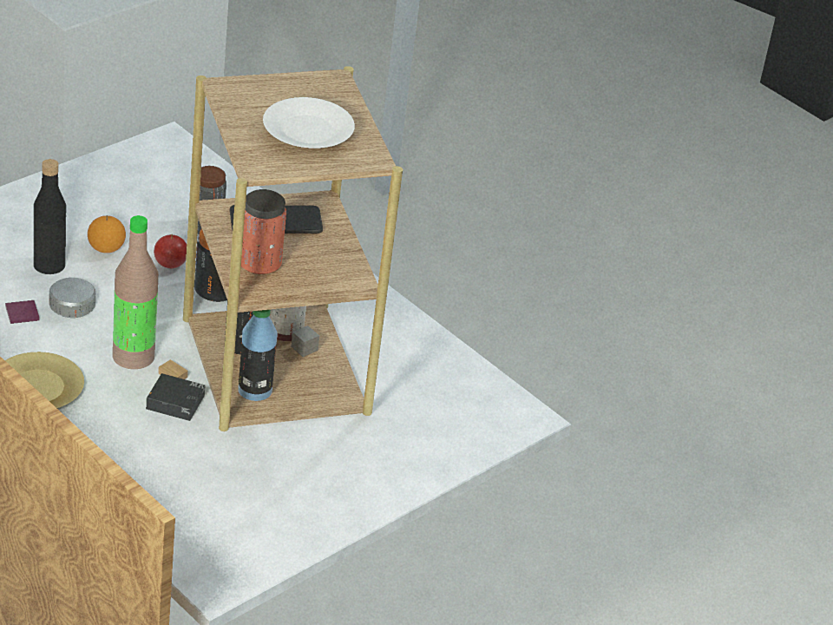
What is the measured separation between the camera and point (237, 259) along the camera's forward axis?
3.621m

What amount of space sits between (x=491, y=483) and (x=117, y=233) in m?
1.245

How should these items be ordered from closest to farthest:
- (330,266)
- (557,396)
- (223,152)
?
(330,266) → (557,396) → (223,152)

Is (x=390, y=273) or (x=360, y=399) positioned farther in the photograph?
(x=390, y=273)

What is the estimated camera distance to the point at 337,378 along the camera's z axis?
397.8 centimetres

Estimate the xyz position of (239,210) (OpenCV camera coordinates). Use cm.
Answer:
(-28.4, -16.4, 356.1)

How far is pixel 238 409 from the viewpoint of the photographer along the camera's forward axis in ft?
12.737

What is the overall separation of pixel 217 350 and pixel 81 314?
0.265 metres

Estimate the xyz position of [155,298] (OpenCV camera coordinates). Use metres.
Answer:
(-0.459, -0.025, 3.889)

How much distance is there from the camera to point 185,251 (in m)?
4.177

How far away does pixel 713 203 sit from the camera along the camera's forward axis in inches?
237.24

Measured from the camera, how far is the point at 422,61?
253.80 inches

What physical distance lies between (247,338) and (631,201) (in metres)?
2.355

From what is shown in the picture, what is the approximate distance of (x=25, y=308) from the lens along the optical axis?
404.7 centimetres

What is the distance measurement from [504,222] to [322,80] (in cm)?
208.9

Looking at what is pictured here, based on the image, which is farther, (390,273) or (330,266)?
(390,273)

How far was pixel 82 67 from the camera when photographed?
5201mm
